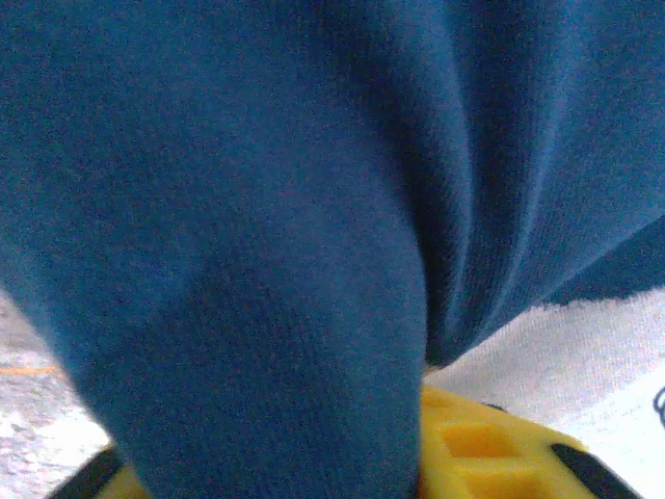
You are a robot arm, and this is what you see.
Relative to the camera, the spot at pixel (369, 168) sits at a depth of 68 mm.
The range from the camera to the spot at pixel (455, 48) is 68 mm.
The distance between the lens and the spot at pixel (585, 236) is 86 mm.
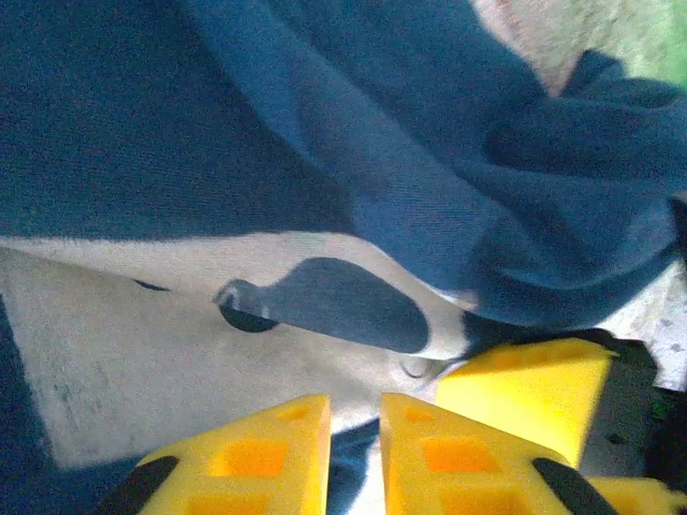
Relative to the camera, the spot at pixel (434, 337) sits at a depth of 155 mm.
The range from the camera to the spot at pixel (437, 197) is 133 mm.
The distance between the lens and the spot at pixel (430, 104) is 156 mm.
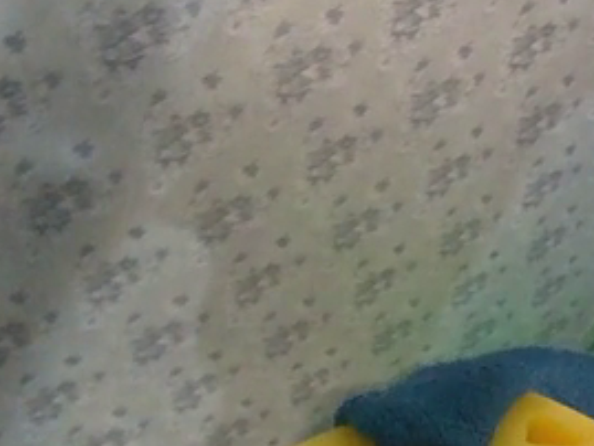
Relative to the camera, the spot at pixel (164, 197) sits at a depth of 608 mm.
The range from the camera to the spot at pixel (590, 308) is 962 mm.
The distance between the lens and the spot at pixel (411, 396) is 88 mm.
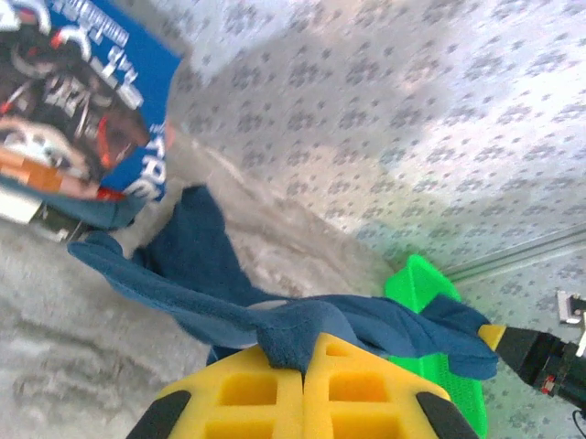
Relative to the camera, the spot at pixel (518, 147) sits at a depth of 632 mm.
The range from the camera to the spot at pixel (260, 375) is 71 mm.
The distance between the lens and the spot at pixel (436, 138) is 624 mm.
